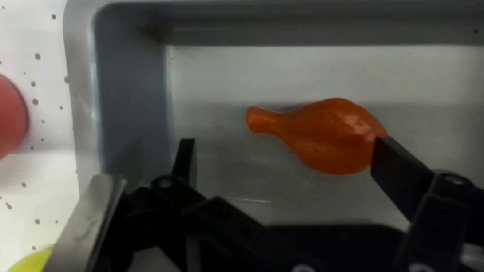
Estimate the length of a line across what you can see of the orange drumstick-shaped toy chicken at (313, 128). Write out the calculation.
Real size ≈ 3.5 cm
Edge pixels: (297, 155), (332, 98)
Size in the image = √((332 − 297)² + (155 − 98)²) = 67 px
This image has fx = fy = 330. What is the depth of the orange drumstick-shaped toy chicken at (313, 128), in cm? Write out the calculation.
Depth = focal length × real size / size in the image = 330 × 3.5 / 67 = 17.2 cm
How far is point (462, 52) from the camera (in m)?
0.178
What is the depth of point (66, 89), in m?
0.165
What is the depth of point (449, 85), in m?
0.183
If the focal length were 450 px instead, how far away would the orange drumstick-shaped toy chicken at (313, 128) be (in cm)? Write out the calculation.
Depth = focal length × real size / size in the image = 450 × 3.5 / 67 = 23.5 cm
